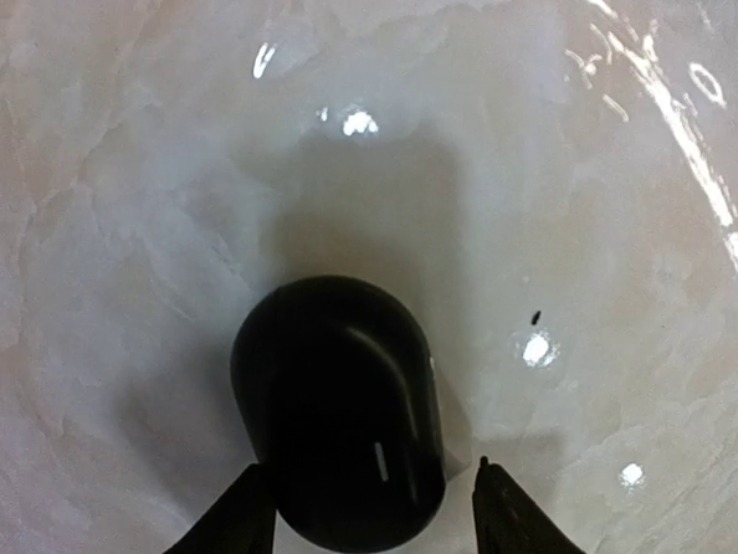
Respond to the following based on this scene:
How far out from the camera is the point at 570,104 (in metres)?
0.081

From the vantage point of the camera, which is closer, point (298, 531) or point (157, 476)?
point (298, 531)

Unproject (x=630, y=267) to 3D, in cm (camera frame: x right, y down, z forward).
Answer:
(6.4, -0.2, 9.0)

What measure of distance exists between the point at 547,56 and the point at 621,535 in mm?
154

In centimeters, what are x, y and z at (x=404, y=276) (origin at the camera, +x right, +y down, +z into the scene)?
(0.8, 0.0, 9.0)

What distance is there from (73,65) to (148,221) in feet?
0.150

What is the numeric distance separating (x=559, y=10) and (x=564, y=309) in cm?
7.0

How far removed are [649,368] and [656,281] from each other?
0.025m

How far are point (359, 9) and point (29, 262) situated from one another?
4.10 inches

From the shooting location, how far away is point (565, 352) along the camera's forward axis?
0.311 ft

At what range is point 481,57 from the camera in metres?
0.079

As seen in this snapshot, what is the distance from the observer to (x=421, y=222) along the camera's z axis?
0.087 metres

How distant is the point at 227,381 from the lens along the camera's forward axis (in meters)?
0.096

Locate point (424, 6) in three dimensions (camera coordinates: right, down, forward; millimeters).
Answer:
(12, -57, 76)

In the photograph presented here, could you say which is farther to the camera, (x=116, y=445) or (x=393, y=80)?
(x=116, y=445)

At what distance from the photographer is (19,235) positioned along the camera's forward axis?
0.285 ft

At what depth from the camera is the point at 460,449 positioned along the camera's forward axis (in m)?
0.101

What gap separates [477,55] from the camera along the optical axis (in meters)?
0.079

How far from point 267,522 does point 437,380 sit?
5.4 cm

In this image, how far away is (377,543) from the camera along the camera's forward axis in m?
0.082
